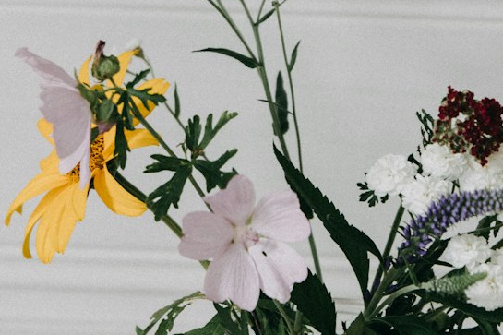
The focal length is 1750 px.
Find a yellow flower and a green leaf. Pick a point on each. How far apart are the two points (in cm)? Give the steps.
Yellow flower: pixel (75, 194), depth ≈ 56.5 cm
Green leaf: pixel (332, 223), depth ≈ 58.0 cm
Offset in the image plane ≈ 8.6 cm
Depth offset = 58.0 - 56.5 = 1.5 cm
Distance = √(offset in the image plane² + depth offset²) = √(8.6² + 1.5²) = 8.7 cm
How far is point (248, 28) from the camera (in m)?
0.80
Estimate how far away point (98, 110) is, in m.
0.54
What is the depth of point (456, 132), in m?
0.56
